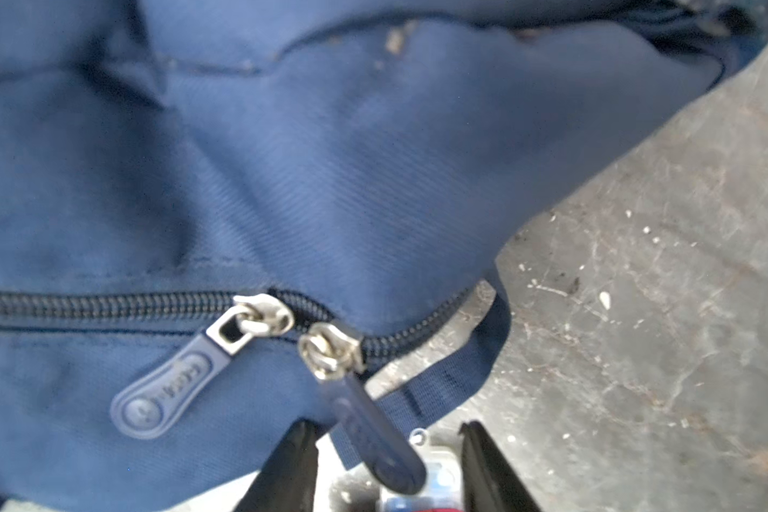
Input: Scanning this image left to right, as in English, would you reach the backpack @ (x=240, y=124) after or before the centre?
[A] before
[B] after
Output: [A]
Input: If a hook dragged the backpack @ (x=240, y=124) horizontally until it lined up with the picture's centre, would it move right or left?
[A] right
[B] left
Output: [A]
